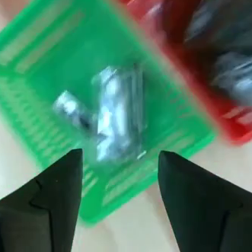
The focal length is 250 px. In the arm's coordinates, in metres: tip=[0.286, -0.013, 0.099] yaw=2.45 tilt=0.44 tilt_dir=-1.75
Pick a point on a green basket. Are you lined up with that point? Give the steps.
Green basket: at (29, 69)
Going straight down, the gripper lands at: (136, 140)
Error right in the image ≈ -0.098 m
Error up in the image ≈ 0.064 m
Image right, in the arm's axes = (cos(yaw), sin(yaw)) = (cos(2.45), sin(2.45)) = (-0.770, 0.638)
Image up, in the arm's axes = (-sin(yaw), cos(yaw)) = (-0.638, -0.770)
Move = error right × image right + error up × image up = -0.098 × (-0.770, 0.638) + 0.064 × (-0.638, -0.770) = (0.035, -0.112) m
Target = tip + move = (0.286, -0.013) + (0.035, -0.112) = (0.321, -0.125) m
Length of the move = √(0.035² + (-0.112)²) = 0.117 m
Lined up (within 0.02 m)? 0.117 ≥ 0.02, so no
